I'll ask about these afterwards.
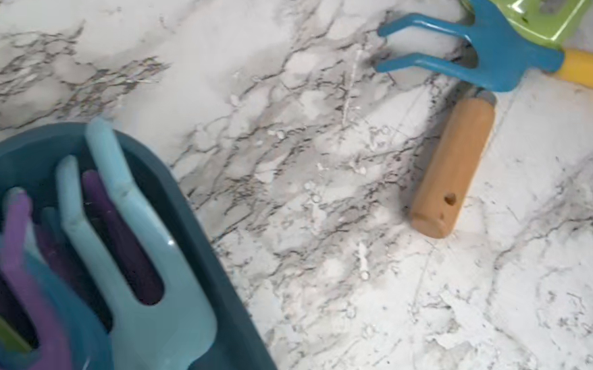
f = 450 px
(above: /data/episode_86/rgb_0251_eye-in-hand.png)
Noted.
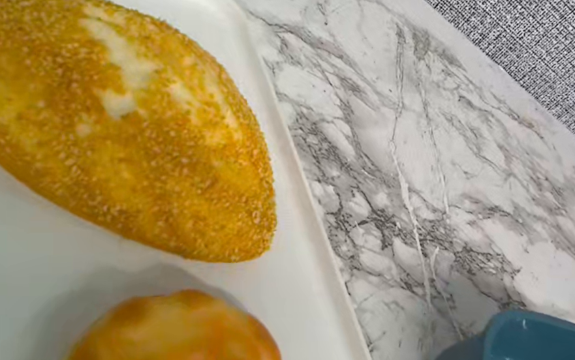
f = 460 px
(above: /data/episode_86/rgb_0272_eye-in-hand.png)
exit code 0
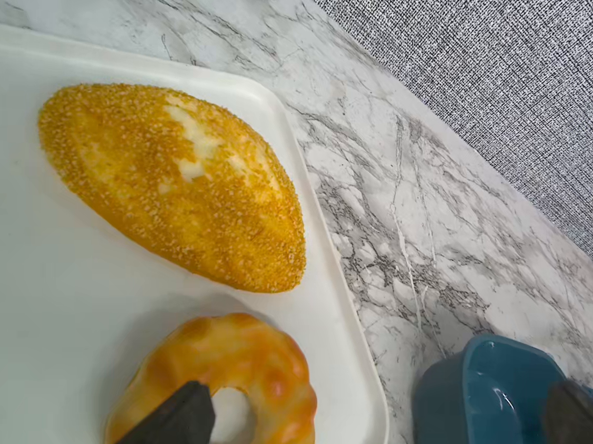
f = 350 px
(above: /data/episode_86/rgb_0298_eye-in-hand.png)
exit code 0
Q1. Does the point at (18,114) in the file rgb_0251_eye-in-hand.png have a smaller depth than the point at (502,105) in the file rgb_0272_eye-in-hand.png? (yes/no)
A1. Yes.

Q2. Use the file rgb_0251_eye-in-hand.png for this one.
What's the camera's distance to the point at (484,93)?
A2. Approx. 274 millimeters.

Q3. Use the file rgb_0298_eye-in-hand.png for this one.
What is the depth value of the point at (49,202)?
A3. Approx. 224 millimeters.

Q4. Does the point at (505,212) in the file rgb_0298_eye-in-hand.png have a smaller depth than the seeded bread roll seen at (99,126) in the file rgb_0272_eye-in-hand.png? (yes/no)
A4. No.

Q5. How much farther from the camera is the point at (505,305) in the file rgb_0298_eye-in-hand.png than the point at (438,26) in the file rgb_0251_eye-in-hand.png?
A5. 109 millimeters.

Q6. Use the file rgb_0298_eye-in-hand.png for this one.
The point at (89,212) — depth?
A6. Approx. 230 millimeters.

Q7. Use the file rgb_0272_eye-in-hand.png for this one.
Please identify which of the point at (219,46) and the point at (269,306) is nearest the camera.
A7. The point at (269,306).

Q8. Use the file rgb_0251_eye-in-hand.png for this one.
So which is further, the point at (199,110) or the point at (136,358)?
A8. The point at (199,110).

